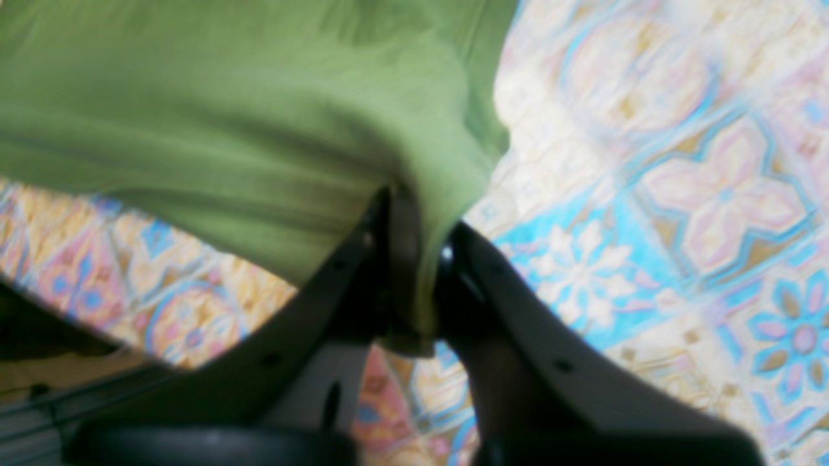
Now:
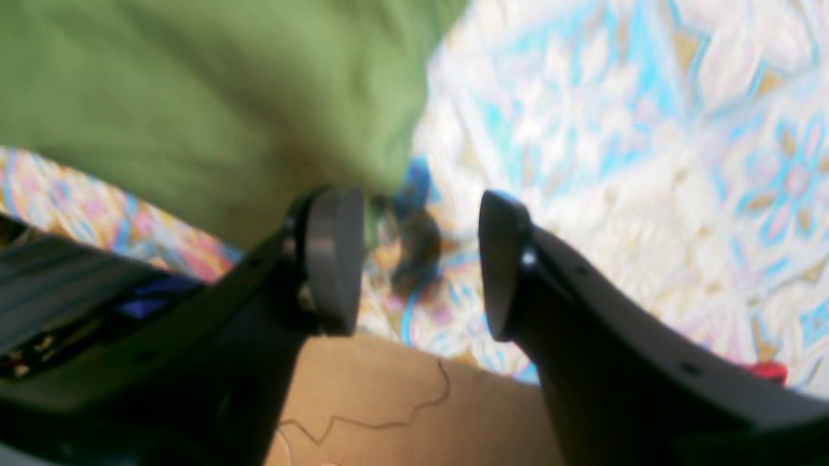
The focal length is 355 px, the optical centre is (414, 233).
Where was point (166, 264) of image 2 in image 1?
hidden
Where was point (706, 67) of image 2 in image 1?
[690, 245]
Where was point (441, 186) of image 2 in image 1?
hidden
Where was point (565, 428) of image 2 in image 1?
on the gripper
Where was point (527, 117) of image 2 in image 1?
[542, 285]
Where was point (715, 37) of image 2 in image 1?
[693, 218]
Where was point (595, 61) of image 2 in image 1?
[592, 243]
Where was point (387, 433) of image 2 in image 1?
out of view
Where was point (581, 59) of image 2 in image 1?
[579, 242]
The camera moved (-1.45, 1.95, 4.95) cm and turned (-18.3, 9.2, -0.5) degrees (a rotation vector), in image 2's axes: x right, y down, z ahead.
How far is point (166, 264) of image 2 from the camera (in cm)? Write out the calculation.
Same point in image 1: hidden, so can't triangulate
Depth ≈ 20.3 cm
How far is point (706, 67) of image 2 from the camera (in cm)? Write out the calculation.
Same point in image 1: (690, 245)
Lens distortion: small
Corrected for the turn = (690, 245) rotated by (18.3, -9.2, 0.5) degrees = (616, 135)
Disparity in x = 616 - 706 = -90 px
Pixels from centre = 616 - 414 = 202 px
Depth = (focal length · move right - pixels from centre · move ahead) / disparity = (355 · (-1.45) - 202 · 4.95) / (-90) = (-514.75 - 999.9) / (-90) = -1514.65 / (-90) = 16.8 cm
